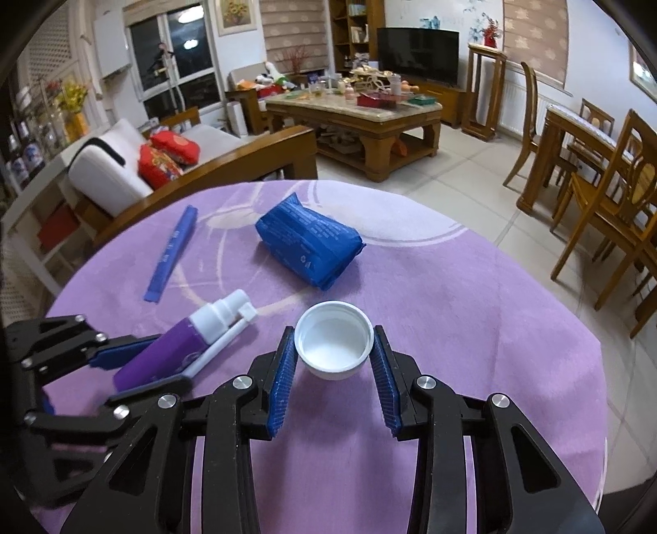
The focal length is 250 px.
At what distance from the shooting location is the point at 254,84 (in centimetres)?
232.9

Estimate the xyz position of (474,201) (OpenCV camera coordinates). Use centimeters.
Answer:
(94.2, -48.1, 142.5)

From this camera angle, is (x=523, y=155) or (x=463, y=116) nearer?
(x=523, y=155)

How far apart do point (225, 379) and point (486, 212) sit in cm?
166.7

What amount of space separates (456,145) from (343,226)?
2.533m

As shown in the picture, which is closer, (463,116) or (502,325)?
(502,325)

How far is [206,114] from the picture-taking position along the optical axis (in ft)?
8.564

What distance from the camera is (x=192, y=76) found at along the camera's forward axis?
216.5 cm

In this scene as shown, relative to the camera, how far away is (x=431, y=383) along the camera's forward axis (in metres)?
0.073

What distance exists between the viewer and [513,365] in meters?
0.112

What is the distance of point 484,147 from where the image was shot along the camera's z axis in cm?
202.6

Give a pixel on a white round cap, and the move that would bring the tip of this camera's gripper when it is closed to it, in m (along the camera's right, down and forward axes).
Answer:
(334, 343), offset (0.001, -0.005, -0.014)

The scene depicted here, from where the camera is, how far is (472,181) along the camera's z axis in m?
1.590

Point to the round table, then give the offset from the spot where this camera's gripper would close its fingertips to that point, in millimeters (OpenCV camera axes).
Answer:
(472,329), offset (83, -4, 3)

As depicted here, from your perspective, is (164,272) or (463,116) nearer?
(164,272)

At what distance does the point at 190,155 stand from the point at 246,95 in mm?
1603

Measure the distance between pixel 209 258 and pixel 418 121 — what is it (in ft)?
5.816

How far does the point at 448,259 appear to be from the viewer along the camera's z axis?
0.538ft

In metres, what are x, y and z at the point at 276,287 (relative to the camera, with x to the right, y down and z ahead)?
(-0.037, 0.008, 0.170)
